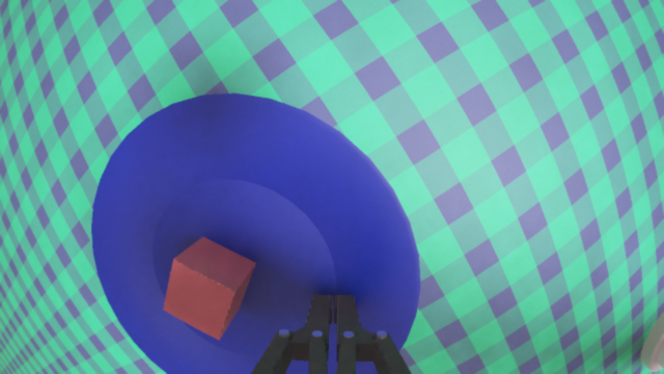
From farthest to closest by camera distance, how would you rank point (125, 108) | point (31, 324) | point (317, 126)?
1. point (31, 324)
2. point (125, 108)
3. point (317, 126)

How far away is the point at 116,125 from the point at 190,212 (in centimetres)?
8.2

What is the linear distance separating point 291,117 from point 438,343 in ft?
0.56

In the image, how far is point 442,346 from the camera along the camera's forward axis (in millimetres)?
184

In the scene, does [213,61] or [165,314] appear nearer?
[213,61]

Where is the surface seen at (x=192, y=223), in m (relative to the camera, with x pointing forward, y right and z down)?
(0.175, -0.085, 0.022)

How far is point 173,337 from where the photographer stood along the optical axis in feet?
0.61

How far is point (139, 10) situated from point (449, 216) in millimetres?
238

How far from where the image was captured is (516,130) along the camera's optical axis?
15.7 centimetres

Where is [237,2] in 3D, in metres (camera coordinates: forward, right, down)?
(0.154, -0.055, -0.107)

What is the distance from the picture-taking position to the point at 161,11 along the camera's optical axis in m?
0.16

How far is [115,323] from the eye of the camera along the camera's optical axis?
0.20 metres

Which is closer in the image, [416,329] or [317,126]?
[317,126]

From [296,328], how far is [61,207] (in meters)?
0.21

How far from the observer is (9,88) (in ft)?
0.57

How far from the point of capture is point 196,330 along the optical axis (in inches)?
7.48

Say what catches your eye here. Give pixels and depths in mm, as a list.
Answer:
- plate (258, 212): 171 mm
- block (208, 286): 141 mm

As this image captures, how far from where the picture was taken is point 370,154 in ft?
0.54
